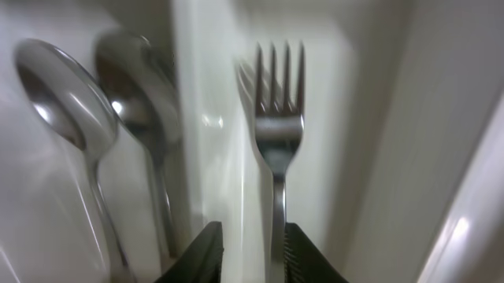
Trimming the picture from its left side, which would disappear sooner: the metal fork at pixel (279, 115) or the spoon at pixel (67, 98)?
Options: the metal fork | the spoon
the spoon
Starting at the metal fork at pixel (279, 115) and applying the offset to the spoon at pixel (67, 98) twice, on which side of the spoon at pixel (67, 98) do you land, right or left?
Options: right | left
left
